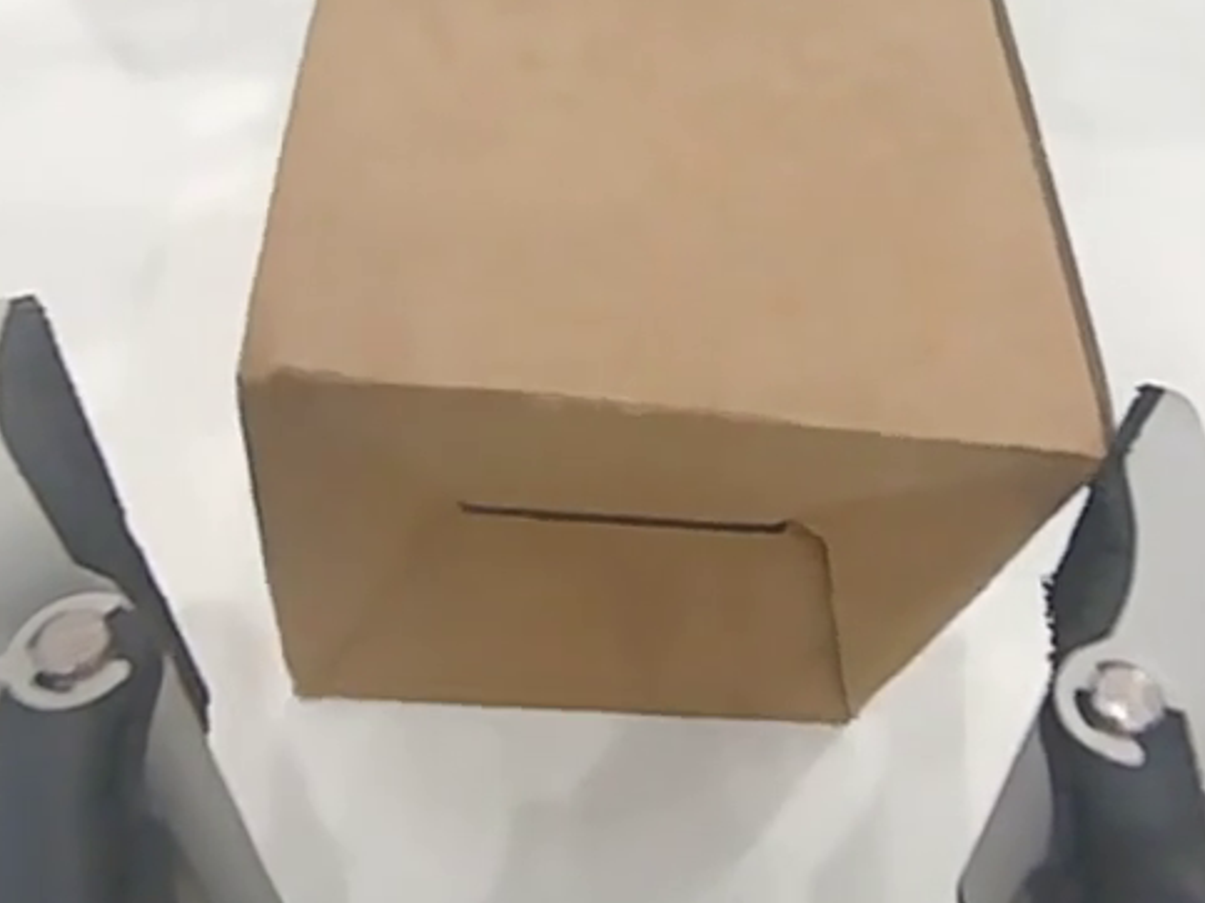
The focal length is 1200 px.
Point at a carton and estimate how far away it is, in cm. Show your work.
Location: (657, 215)
Edges: (258, 259), (1106, 392)
Apparent span = sqrt((1106 - 258)**2 + (392 - 259)**2) = 858 px
Physical span ~ 7.9 cm
Distance from the camera = focal length * physical span / apparent span = 1200 * 7.9 / 858 = 11.0 cm
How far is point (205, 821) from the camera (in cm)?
8.3
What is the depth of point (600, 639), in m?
0.147
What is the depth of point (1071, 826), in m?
0.081
